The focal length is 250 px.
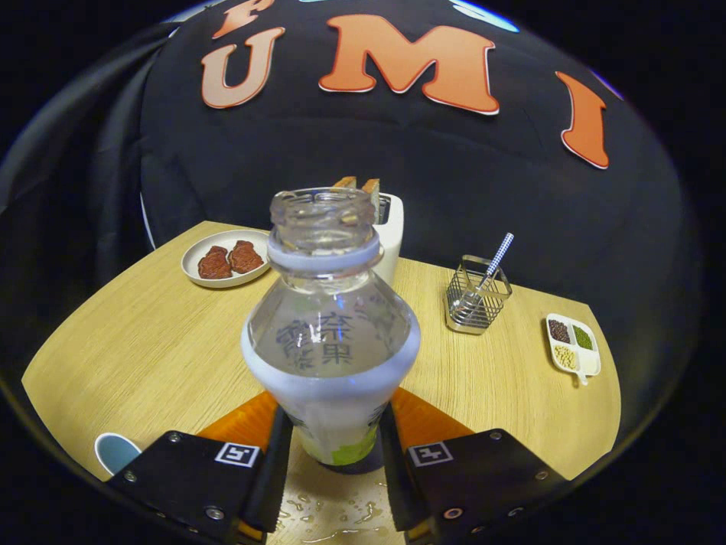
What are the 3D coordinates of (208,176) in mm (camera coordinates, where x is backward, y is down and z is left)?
(-572, -326, 433)

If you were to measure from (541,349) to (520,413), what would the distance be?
5.91 inches

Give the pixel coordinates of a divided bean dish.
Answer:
(573,346)

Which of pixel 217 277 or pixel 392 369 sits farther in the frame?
pixel 217 277

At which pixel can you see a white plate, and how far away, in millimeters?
(226, 258), 429 millimeters

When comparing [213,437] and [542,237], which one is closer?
[213,437]

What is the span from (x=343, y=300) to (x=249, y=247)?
1.473 ft

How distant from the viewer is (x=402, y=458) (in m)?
0.065

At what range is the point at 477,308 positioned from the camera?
325 millimetres

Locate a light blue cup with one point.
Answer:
(115, 451)

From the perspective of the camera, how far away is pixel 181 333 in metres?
0.272

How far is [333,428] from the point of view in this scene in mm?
84

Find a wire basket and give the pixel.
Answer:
(476, 304)

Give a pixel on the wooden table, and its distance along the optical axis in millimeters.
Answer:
(147, 350), 229 millimeters

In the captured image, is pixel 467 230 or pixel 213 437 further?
pixel 467 230

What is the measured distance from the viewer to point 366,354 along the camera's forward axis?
0.237ft

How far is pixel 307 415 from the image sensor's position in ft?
0.253

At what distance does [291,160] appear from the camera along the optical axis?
0.485 meters

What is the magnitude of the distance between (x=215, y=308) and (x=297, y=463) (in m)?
0.277

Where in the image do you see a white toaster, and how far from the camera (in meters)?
[392,227], 0.264 meters

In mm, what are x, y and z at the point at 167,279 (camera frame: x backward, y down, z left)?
(-372, 11, 367)

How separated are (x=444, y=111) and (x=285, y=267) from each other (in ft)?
1.495

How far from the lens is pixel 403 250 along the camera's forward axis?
0.529 m
